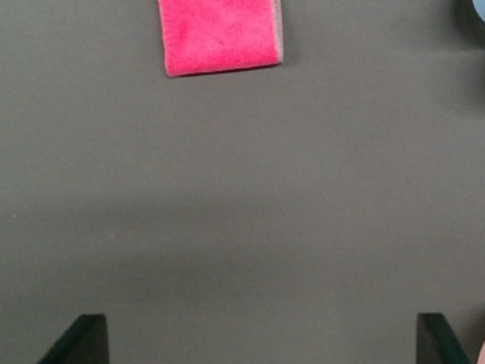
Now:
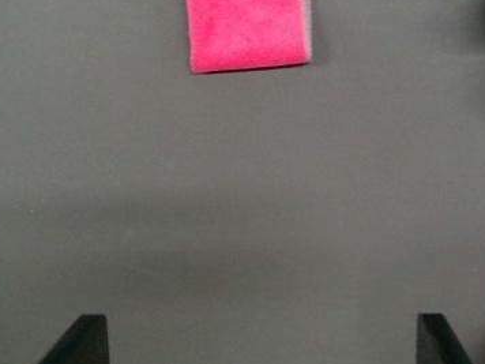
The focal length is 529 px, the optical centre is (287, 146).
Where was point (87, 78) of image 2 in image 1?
[65, 84]
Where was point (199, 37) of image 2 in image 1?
[173, 41]
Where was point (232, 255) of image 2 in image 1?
[213, 253]
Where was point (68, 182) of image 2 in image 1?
[50, 186]
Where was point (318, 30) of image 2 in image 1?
[289, 31]
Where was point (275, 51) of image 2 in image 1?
[248, 52]
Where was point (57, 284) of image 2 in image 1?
[42, 287]
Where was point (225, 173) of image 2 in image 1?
[203, 174]
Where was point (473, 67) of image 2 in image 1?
[441, 63]
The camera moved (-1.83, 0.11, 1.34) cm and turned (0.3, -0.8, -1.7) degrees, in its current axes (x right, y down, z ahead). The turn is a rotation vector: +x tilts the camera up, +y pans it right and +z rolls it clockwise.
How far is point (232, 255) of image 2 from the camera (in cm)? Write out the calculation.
Same point in image 1: (213, 253)
Lens distortion: small
Corrected for the turn = (213, 253) rotated by (-0.3, 0.8, 1.7) degrees = (217, 254)
Parallax in x = 217 − 232 = -15 px
Pixels from centre = 217 − 287 = -70 px
Depth = (focal length × move right − pixels from centre × move ahead) ÷ parallax = (529 × (-1.83) − (-70) × 1.34) ÷ (-15) = (-968.07 − (-93.8)) ÷ (-15) = -874.27 ÷ (-15) = 58.3 cm
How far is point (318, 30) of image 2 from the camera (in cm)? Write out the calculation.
Same point in image 1: (289, 31)
Lens distortion: small
Corrected for the turn = (289, 31) rotated by (-0.3, 0.8, 1.7) degrees = (300, 34)
Parallax in x = 300 − 318 = -18 px
Pixels from centre = 300 − 287 = 13 px
Depth = (focal length × move right − pixels from centre × move ahead) ÷ parallax = (529 × (-1.83) − 13 × 1.34) ÷ (-18) = (-968.07 − 17.42) ÷ (-18) = -985.49 ÷ (-18) = 54.7 cm
